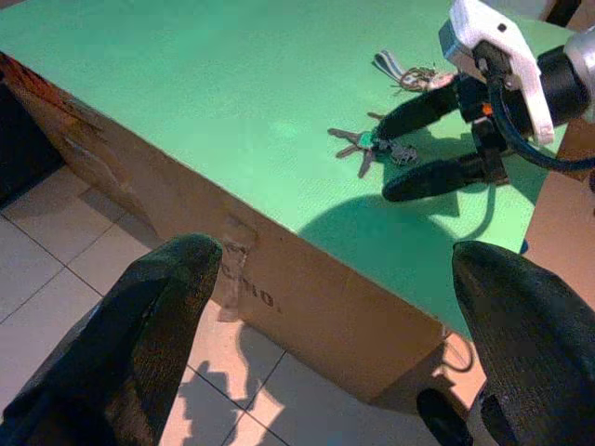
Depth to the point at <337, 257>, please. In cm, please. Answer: 28.4 centimetres
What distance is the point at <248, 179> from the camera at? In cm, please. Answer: 31.6 centimetres
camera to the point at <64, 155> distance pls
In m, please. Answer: 0.910 metres
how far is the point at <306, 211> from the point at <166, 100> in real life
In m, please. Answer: 0.184 metres
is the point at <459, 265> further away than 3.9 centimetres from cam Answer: Yes
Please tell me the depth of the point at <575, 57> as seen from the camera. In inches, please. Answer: 8.9 inches
